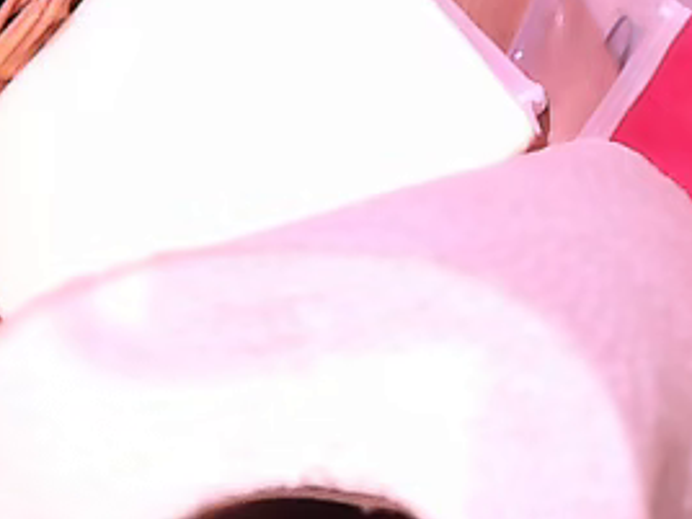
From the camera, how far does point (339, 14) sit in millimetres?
428

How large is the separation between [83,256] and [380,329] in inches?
14.96

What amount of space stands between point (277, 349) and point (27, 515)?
3.2 centimetres

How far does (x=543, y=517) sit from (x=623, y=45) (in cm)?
36.9

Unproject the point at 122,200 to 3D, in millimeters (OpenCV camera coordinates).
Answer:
(-85, -22, 471)

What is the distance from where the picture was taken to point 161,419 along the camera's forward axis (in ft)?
0.40

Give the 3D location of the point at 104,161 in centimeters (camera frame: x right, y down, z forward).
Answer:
(-9.1, -3.7, 47.1)

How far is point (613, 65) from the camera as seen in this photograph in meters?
0.46

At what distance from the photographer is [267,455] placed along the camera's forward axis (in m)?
0.12

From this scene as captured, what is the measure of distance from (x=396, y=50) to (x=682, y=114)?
0.11 m

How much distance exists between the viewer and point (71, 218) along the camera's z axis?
48.1cm

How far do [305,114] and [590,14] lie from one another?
123 mm

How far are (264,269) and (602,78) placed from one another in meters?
0.36

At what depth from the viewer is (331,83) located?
1.419ft

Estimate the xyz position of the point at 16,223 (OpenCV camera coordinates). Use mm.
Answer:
(-129, -14, 492)

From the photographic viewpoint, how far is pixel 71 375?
0.13m

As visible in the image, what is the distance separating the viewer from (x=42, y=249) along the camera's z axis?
19.25 inches

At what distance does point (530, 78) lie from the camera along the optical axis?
0.48 meters
